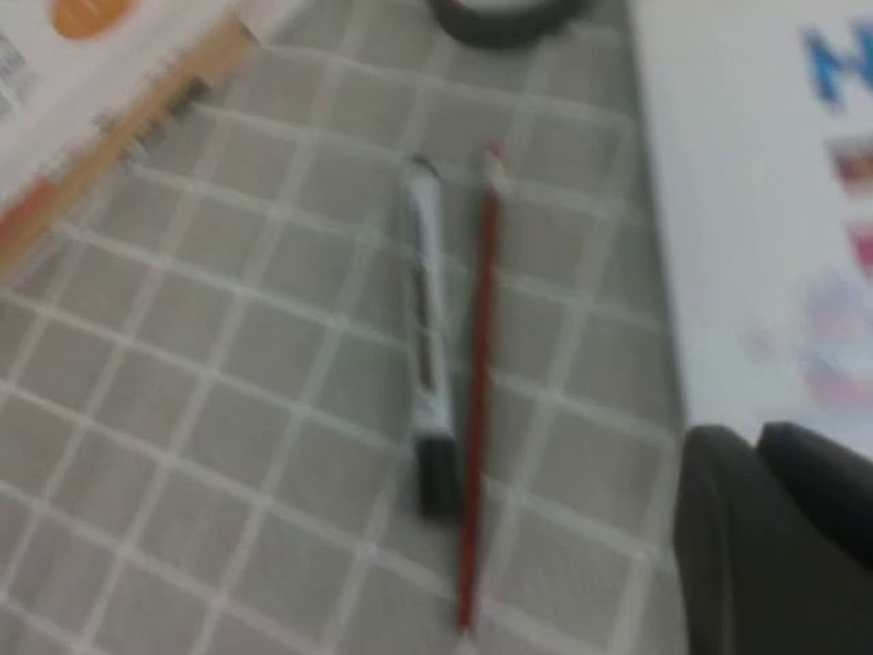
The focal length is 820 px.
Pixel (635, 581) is 0.0 cm above the table.
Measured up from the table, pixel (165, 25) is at 3.6 cm.
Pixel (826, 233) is 1.7 cm above the table.
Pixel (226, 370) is 0.0 cm above the table.
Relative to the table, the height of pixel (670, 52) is 1.7 cm.
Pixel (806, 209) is 1.7 cm above the table.
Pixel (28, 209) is 1.7 cm above the table.
